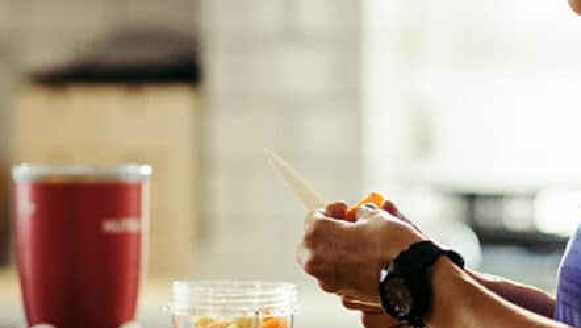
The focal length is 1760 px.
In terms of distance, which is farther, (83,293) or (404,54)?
(404,54)

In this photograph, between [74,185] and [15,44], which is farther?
[15,44]

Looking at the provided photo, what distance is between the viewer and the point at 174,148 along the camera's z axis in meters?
4.01

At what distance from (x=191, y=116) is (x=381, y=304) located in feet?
8.19

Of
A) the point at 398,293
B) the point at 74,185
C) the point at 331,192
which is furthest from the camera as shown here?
the point at 331,192

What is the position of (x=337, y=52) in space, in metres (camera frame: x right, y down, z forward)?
(0.10, -0.25, 3.89)

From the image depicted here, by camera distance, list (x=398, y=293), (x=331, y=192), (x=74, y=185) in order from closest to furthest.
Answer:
(x=398, y=293) < (x=74, y=185) < (x=331, y=192)

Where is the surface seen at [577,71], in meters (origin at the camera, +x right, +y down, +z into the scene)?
(0.66, -0.21, 3.99)

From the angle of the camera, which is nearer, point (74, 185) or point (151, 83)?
point (74, 185)

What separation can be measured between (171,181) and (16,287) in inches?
16.5

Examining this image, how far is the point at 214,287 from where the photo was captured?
1776 millimetres

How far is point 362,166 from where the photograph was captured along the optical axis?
12.7ft

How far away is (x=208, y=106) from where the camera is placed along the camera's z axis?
4.01 m

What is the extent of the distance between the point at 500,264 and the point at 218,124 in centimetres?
73

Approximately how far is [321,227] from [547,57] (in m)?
2.52

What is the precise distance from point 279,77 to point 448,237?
1.74 feet

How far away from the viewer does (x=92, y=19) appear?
4288mm

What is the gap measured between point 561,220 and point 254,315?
2.16 m

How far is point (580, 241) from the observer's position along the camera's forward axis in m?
1.53

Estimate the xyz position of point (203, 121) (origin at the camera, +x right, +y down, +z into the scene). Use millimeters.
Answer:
(-199, -96, 4026)

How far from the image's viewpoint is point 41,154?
413 centimetres

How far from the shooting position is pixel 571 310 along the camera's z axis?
1.51 meters

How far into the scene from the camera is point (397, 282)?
1.50 metres
